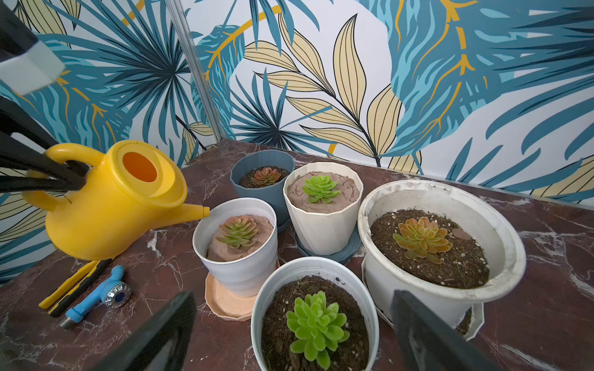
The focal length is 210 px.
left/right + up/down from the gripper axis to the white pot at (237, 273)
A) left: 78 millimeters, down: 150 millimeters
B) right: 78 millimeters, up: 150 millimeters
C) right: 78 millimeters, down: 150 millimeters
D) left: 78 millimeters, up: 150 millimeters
A
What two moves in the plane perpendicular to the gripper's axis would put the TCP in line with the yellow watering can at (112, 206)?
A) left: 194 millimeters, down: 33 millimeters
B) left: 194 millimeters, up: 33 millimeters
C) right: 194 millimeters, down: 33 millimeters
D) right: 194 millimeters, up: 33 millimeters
A
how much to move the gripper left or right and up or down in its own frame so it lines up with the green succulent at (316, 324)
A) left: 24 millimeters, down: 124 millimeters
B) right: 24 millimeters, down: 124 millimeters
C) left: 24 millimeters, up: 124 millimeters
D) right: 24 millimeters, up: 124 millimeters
B
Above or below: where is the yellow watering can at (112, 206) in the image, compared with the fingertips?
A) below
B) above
B
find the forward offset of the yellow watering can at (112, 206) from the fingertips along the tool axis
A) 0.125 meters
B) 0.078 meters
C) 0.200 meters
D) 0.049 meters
A
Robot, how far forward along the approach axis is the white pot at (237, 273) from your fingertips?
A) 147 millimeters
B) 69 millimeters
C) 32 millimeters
A
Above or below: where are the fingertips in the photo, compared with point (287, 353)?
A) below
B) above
B
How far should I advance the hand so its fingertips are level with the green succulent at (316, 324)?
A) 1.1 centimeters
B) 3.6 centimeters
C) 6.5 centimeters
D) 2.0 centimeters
C
